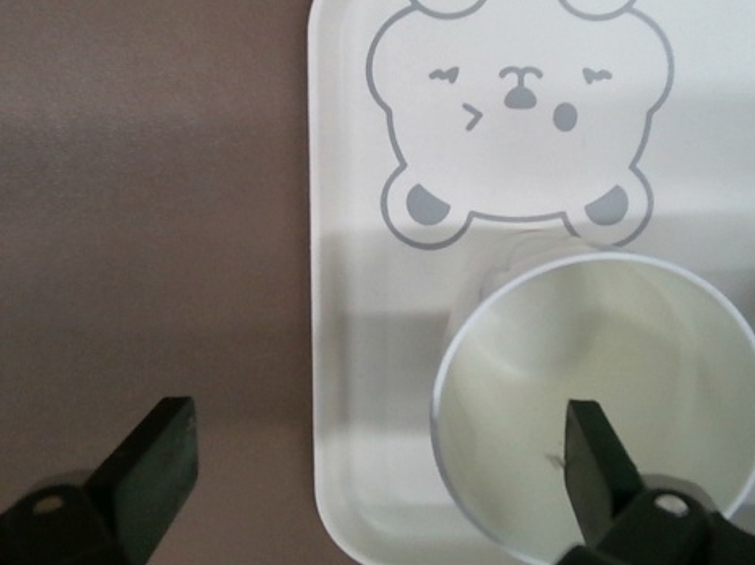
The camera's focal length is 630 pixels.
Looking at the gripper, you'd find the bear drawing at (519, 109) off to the right in this shot.
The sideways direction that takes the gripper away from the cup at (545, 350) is left.
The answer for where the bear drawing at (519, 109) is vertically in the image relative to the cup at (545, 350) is up.
